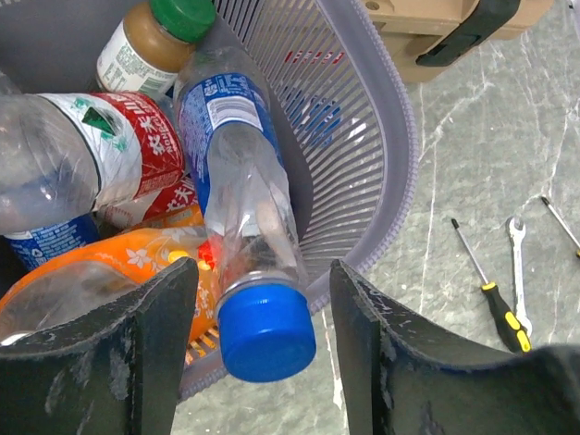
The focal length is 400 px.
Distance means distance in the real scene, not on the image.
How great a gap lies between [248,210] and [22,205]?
0.353 ft

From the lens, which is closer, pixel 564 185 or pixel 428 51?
pixel 428 51

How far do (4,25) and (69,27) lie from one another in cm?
4.0

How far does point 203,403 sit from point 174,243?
0.934 feet

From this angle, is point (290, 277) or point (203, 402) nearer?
point (290, 277)

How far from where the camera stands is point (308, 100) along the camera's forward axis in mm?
248

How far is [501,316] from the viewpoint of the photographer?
53.1 centimetres

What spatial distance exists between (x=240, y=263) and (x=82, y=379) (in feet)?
0.255

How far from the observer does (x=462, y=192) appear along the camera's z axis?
578 mm

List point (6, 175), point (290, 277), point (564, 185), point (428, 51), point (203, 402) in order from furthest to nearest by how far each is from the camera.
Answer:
point (564, 185) → point (428, 51) → point (203, 402) → point (6, 175) → point (290, 277)

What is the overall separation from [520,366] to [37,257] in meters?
0.229

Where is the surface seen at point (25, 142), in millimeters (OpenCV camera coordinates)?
(-119, -33, 174)

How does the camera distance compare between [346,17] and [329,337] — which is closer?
[346,17]

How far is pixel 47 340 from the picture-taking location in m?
0.074

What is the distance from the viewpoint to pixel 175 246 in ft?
0.624

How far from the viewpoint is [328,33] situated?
21.3 cm

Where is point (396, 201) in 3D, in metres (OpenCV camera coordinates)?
(0.049, -0.007, 0.187)

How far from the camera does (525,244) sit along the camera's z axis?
596 millimetres

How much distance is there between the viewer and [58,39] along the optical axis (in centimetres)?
27.3

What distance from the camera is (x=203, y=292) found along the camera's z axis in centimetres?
18.4

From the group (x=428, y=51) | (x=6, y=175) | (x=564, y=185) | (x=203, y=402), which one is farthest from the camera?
(x=564, y=185)

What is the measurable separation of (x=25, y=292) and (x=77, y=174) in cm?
6.2

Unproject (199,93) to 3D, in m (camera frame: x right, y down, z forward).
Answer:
(-0.050, -0.068, 0.217)
